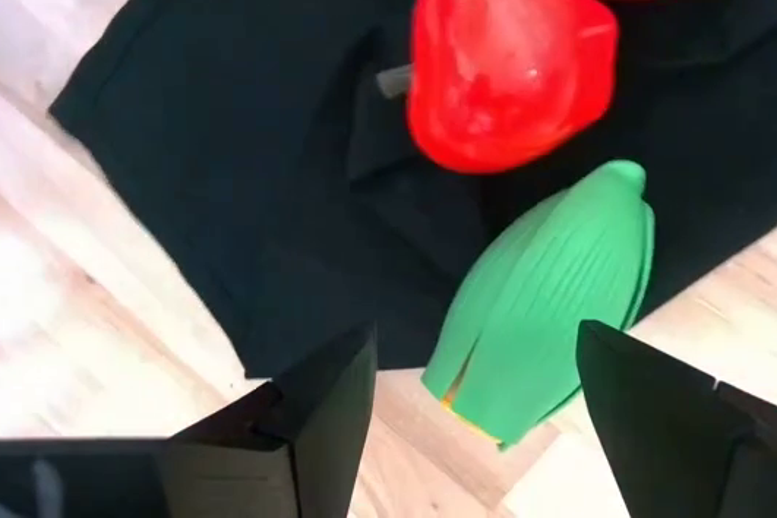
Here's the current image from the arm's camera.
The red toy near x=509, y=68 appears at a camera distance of 4.6 inches.
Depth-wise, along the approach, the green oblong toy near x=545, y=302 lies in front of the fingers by 0.7 inches.
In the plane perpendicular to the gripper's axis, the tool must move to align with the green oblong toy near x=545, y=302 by 0.7 inches right and 0.0 inches up.
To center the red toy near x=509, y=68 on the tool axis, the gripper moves 0.3 inches right and 2.3 inches up.
